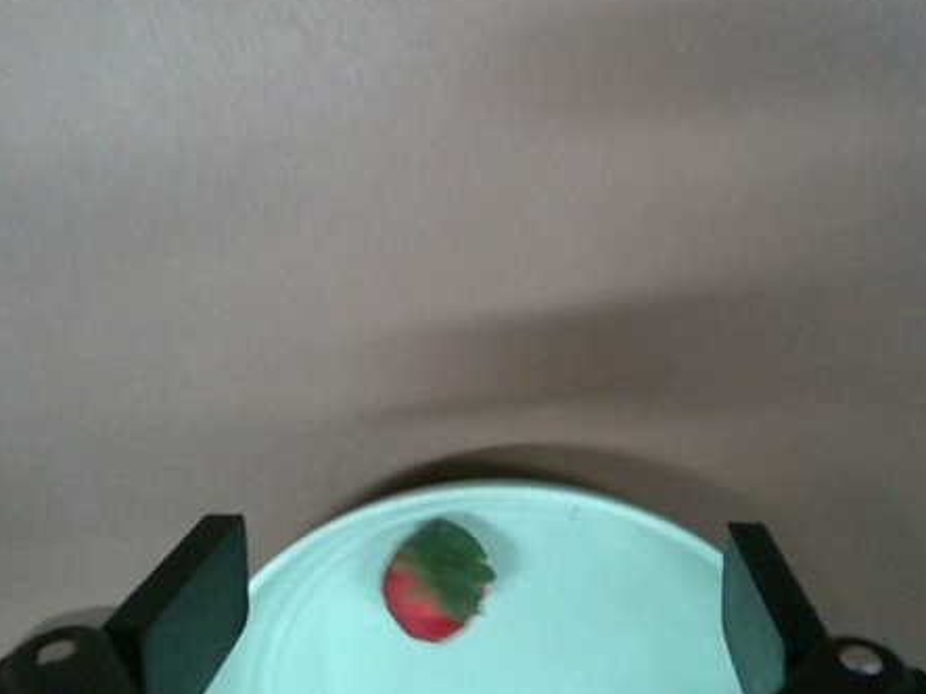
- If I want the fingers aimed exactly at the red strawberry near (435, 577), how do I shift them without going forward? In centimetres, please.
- 1.9 cm left and 3.3 cm down
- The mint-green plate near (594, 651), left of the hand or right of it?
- right
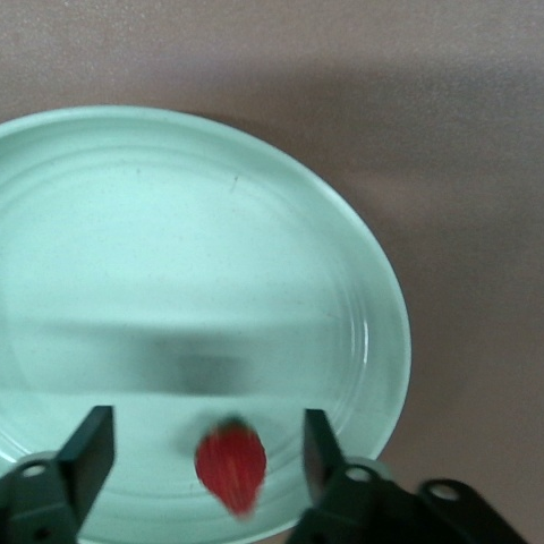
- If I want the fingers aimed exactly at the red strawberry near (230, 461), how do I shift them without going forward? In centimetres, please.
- 0.8 cm right and 2.0 cm down
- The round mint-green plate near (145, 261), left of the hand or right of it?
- left
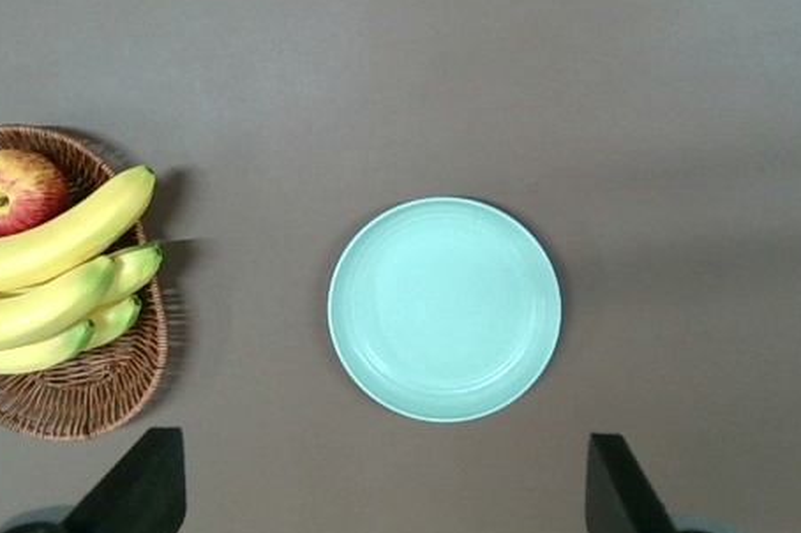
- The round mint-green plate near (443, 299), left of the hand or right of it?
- right
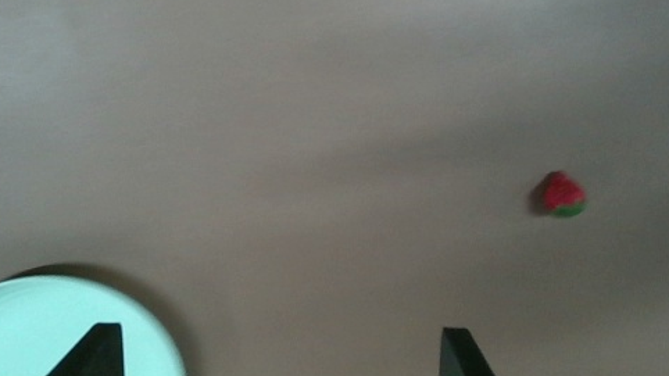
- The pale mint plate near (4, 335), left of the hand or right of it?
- left
